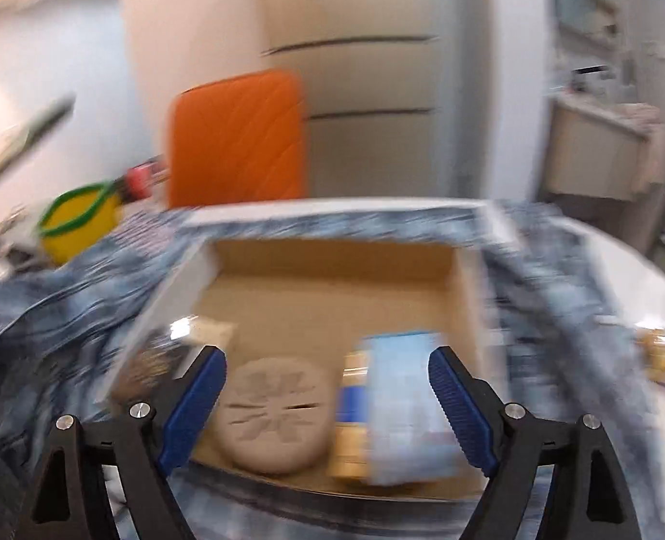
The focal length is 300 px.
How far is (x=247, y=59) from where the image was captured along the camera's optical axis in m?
1.113

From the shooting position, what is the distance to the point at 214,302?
9.99 inches

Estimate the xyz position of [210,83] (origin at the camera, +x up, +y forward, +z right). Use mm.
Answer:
(327, 414, -212)

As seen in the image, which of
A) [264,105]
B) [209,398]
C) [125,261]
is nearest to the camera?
[209,398]

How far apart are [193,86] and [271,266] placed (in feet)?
4.844

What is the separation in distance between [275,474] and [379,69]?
37.53 inches

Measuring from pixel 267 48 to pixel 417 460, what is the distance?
996mm

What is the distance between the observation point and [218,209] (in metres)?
0.400

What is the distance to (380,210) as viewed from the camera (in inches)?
13.73

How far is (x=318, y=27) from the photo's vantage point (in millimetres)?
656

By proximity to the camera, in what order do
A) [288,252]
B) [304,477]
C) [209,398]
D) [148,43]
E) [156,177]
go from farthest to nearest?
[156,177] → [148,43] → [288,252] → [304,477] → [209,398]

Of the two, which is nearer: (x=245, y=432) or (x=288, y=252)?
(x=245, y=432)

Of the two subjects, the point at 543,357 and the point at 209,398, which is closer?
the point at 209,398

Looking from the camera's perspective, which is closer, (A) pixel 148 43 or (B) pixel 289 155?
(B) pixel 289 155

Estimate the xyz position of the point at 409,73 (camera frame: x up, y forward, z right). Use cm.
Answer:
(59.7, 73.5, 23.5)

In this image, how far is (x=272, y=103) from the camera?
361mm

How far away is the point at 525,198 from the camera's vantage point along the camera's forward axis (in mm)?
1043

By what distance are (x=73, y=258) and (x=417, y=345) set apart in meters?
0.396

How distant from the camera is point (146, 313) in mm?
197

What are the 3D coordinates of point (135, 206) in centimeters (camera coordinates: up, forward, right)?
(58.6, 226.9, -181.9)

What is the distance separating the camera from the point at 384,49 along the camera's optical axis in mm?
692

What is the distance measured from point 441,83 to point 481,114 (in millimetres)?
348

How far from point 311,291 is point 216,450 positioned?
0.149 metres
